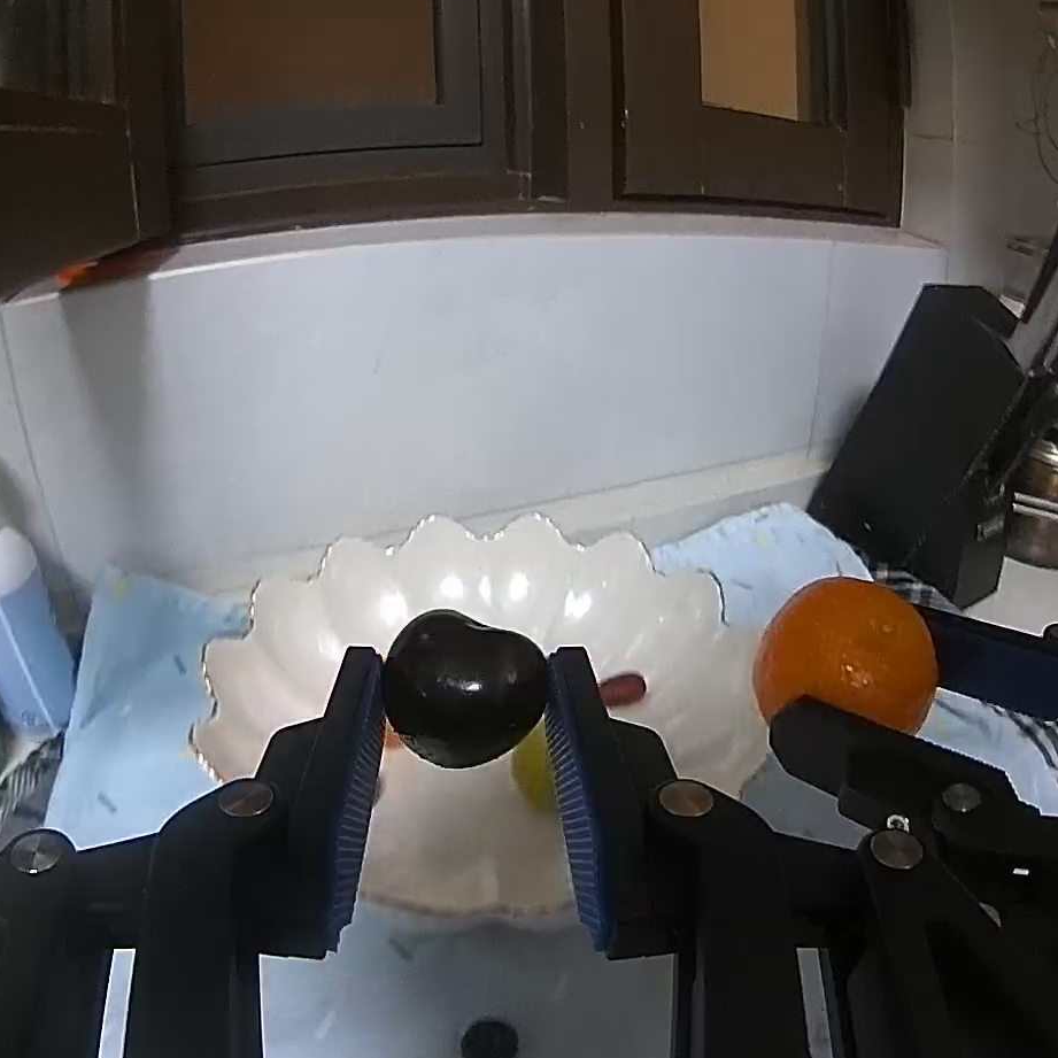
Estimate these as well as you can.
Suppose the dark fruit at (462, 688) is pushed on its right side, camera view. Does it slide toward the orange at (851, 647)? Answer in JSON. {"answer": "no"}
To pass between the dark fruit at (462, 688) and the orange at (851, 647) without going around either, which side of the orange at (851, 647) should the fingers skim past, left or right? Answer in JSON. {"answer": "left"}
